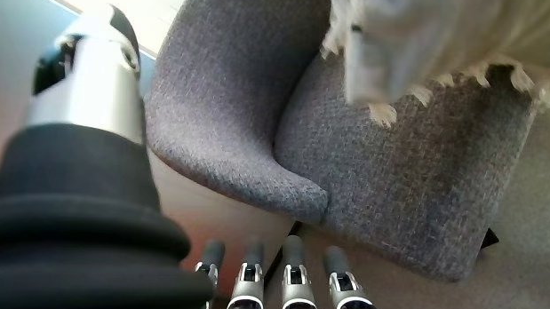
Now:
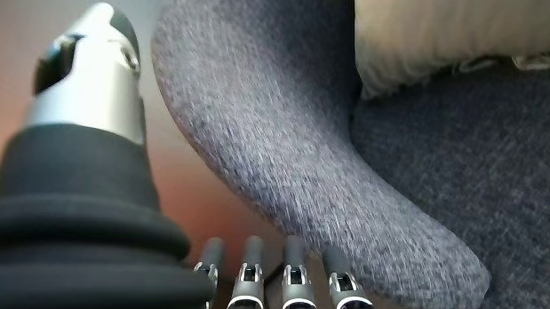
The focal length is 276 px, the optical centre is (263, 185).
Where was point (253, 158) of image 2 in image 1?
[195, 159]
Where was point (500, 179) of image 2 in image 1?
[329, 149]
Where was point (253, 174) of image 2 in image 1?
[195, 166]
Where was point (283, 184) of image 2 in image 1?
[210, 166]
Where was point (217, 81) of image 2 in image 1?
[174, 130]
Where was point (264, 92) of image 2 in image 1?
[204, 132]
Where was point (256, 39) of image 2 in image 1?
[197, 106]
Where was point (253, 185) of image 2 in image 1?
[196, 171]
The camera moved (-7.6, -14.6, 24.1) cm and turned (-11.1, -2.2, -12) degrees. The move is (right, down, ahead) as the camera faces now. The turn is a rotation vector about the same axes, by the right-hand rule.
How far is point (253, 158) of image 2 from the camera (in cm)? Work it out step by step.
In image 1: (195, 159)
Lens distortion: small
With the camera's turn undone = (195, 159) rotated by (11.1, 2.2, 12) degrees = (216, 91)
Shift in y = 91 - 158 = -67 px
Pixels from centre = 91 - 185 = -94 px
Depth = (focal length × move down - pixels from centre × move ahead) / shift = (276 × (-14.6) - (-94) × 24.1) / (-67) = (-4029.6 - (-2265.4)) / (-67) = -1764.2 / (-67) = 26.3 cm
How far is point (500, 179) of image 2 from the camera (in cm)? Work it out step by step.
In image 1: (329, 149)
Lens distortion: too large to triangulate
Estimated depth ≈ 31.2 cm
